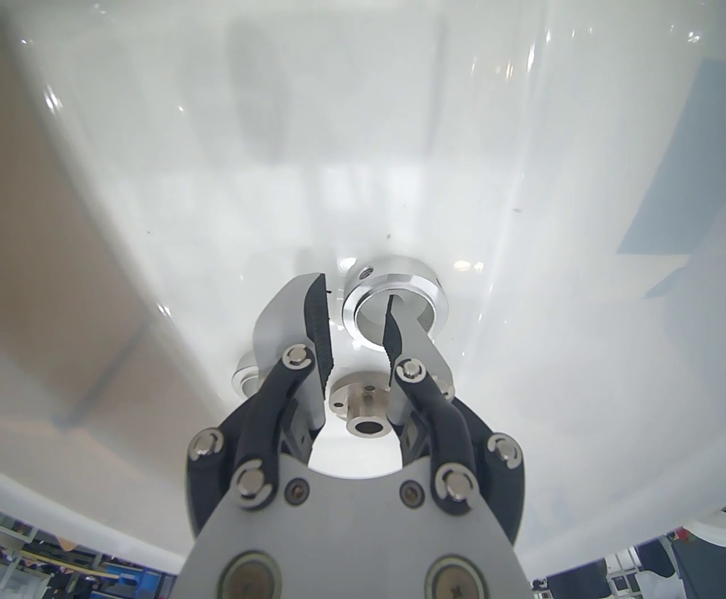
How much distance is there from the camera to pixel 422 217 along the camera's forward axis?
0.11 meters

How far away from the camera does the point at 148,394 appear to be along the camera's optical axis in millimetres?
146

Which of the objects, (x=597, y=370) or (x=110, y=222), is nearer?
(x=110, y=222)

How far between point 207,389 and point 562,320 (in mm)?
230

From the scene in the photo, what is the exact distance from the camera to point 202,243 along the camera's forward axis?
121 mm

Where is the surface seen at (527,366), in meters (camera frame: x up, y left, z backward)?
(-0.040, -0.111, -0.170)

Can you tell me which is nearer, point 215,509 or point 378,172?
point 215,509

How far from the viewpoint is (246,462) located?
6.4 centimetres

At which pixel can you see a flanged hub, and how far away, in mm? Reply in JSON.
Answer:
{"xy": [363, 412], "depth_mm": 168}

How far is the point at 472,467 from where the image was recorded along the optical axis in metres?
0.06

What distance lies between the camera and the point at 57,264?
97mm

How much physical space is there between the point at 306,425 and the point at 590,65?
14.8cm

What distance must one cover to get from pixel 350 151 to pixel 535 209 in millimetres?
78

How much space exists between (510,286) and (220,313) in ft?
0.50

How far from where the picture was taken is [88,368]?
0.364 ft

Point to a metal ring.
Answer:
(421, 282)

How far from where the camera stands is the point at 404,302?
4.86 inches

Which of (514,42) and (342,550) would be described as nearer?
(342,550)

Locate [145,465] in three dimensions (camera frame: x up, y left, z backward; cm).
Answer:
(-8.8, 11.3, -13.9)
